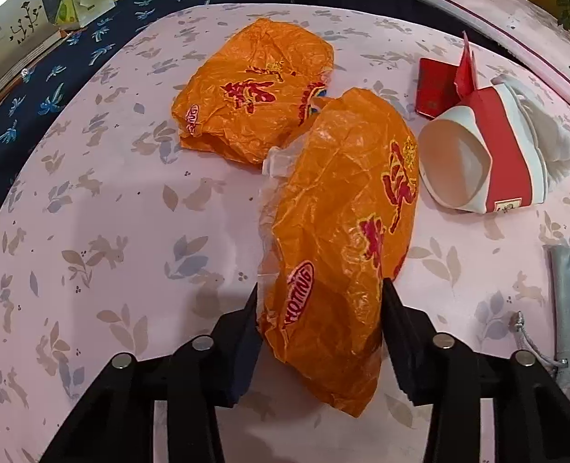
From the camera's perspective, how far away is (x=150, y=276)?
0.14m

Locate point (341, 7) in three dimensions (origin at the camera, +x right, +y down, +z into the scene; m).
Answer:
(0.105, -0.476, 0.467)

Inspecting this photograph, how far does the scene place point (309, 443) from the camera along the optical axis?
0.327ft

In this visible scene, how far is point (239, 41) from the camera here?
0.600 ft

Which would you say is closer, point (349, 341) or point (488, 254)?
point (349, 341)

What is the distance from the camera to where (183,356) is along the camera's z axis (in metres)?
0.07

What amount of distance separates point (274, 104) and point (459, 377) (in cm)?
15.5

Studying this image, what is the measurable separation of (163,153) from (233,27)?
186 mm

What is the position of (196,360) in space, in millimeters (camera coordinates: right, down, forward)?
(-25, 36, 72)

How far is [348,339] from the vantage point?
0.09 m

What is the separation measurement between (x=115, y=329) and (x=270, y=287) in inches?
3.72

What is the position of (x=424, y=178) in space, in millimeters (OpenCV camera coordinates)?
(81, -31, 151)

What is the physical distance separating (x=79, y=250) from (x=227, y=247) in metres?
0.10

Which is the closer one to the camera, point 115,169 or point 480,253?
point 480,253

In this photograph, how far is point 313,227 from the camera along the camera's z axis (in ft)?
0.29

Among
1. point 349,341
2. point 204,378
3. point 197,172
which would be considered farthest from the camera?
point 197,172

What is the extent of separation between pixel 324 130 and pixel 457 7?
15.01 inches

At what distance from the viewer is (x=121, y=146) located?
177mm

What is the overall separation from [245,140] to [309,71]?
81mm

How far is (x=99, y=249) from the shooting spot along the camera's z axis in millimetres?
142

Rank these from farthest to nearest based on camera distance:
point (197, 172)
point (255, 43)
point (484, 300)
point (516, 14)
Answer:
point (516, 14) > point (255, 43) > point (197, 172) > point (484, 300)

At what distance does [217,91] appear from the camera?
152 millimetres

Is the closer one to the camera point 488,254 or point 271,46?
point 488,254
